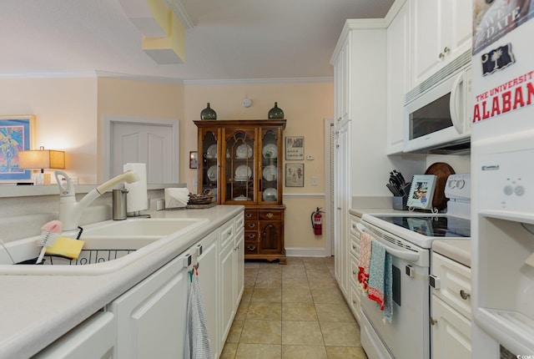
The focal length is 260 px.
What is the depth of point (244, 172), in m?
3.51
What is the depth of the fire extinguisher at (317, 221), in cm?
359.4
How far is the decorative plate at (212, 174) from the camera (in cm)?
356.4
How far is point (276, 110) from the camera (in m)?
3.46
